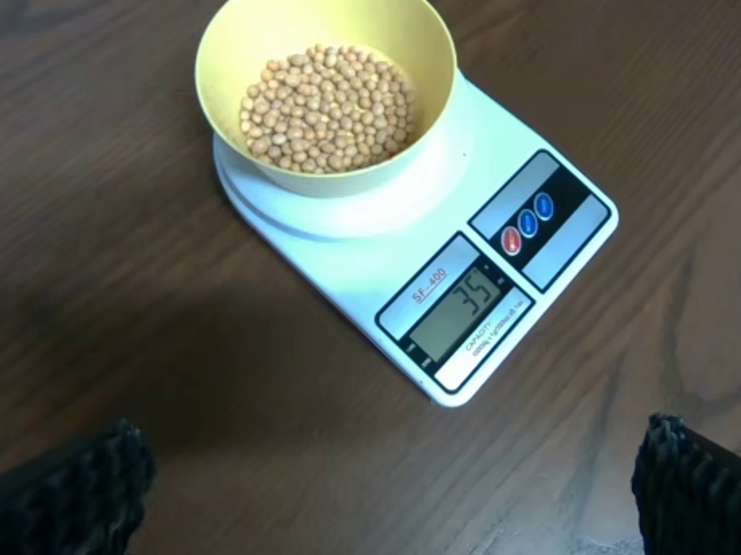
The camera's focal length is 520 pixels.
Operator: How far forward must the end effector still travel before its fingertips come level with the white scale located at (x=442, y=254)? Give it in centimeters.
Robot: 17.9 centimetres
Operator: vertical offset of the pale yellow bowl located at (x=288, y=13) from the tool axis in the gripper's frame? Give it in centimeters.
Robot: 7.2 centimetres up
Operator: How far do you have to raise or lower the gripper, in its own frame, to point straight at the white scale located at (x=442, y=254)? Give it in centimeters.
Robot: 4.2 centimetres down
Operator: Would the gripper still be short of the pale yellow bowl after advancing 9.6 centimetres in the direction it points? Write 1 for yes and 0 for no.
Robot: 1
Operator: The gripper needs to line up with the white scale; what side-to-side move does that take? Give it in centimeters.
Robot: 2.4 centimetres to the right
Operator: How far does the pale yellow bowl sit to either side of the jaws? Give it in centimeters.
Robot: 5.7 centimetres to the left
